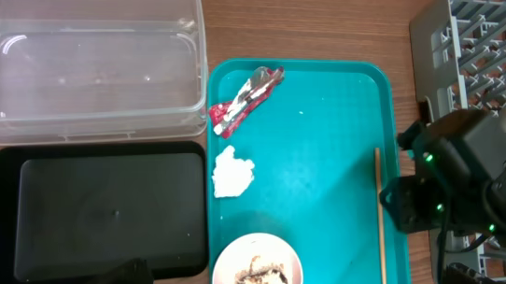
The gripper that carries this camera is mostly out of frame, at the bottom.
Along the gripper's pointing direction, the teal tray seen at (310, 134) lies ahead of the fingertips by 15.7in.
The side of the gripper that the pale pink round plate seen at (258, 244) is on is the left.
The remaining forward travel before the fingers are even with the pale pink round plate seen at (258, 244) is 10.6in.
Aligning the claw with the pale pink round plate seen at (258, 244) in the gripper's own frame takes 2.2in left and 8.5in down.
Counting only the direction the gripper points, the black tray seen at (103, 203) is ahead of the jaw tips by 11.5in.
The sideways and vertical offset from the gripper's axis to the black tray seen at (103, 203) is 11.0in left and 6.5in down.
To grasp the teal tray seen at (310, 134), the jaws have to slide right.
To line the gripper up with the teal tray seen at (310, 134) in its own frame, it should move 0.8in right and 3.9in down.
